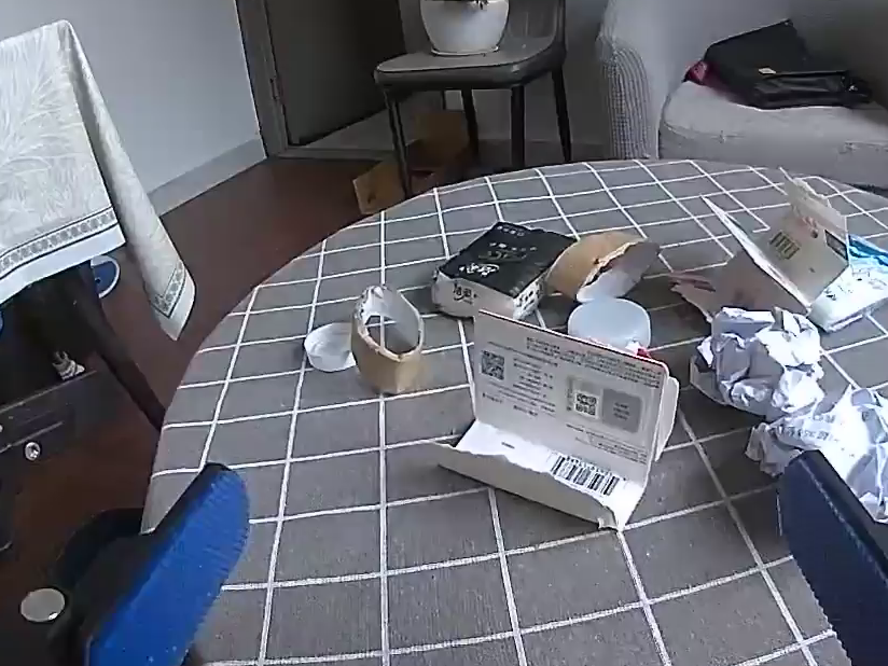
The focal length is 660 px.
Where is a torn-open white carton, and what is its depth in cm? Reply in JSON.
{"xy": [576, 421], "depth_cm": 23.1}
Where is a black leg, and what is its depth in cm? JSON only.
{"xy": [569, 129], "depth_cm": 187.3}
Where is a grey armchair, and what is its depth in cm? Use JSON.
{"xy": [857, 18], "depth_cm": 124.2}
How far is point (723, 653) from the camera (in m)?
0.16
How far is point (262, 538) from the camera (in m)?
0.22
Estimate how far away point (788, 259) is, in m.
0.31
